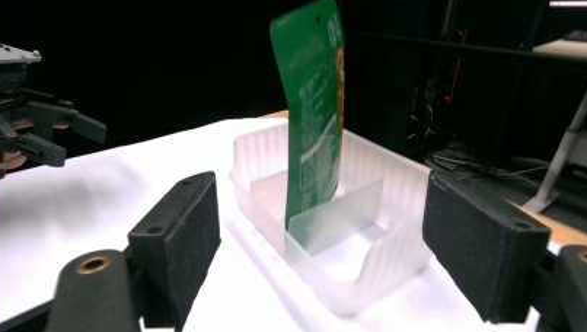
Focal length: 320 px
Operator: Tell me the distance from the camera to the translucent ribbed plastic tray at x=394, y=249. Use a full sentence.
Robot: From the viewpoint of this photo, the translucent ribbed plastic tray at x=394, y=249 is 9.6 inches away.
